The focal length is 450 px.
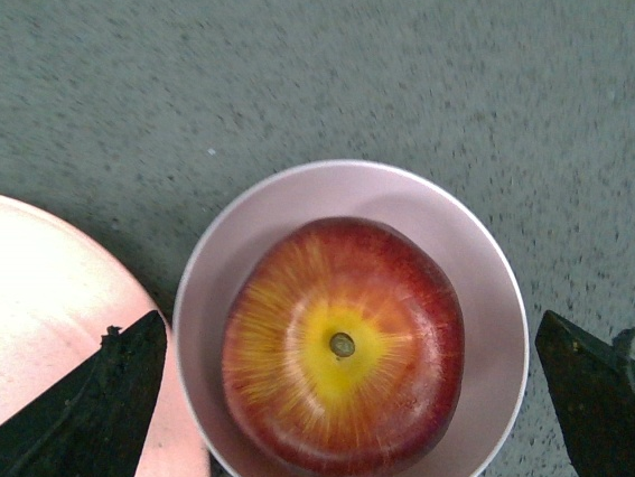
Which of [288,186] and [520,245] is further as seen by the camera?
[520,245]

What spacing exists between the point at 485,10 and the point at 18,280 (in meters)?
0.271

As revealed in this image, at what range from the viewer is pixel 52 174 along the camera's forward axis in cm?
19.6

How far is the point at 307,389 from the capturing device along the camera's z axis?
4.70 inches

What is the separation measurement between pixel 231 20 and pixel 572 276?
21.3 centimetres

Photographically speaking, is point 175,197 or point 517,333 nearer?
point 517,333

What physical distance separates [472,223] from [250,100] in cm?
12.7

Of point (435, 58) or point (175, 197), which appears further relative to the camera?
point (435, 58)

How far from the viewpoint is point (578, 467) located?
0.088 meters

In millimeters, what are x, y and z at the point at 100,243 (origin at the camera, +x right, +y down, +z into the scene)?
(-93, 2, 188)

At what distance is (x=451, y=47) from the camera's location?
0.809 feet

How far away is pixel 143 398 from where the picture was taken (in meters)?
0.086

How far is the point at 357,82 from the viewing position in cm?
23.5

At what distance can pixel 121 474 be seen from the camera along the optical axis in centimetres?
7.9

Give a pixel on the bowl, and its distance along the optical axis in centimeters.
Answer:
[473,273], 16.3 centimeters

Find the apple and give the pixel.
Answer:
(342, 346)

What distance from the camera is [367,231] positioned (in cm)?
13.0

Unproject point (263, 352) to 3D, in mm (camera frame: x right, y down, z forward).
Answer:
(-15, 31, 122)

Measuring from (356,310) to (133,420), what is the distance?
6.2 cm
